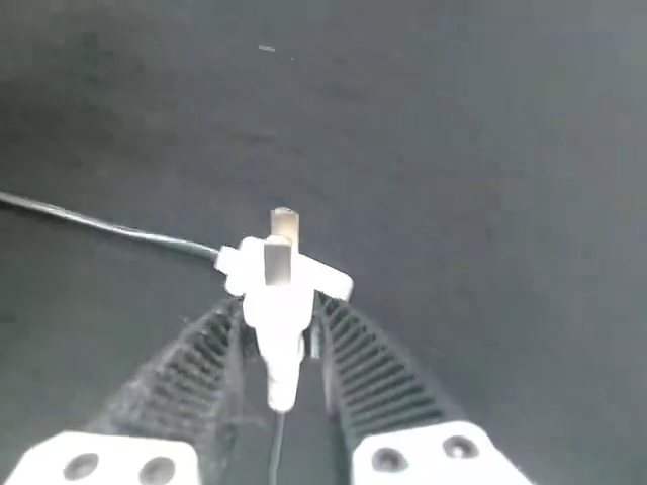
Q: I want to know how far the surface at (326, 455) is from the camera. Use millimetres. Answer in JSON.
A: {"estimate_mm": 224}
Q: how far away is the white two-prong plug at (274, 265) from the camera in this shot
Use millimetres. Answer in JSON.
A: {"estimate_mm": 114}
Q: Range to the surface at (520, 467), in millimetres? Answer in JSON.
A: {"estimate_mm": 257}
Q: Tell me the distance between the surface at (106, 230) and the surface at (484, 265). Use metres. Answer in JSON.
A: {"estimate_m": 0.199}
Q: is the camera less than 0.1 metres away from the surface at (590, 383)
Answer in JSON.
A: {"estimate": false}
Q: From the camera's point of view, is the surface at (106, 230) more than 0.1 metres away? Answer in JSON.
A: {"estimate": true}
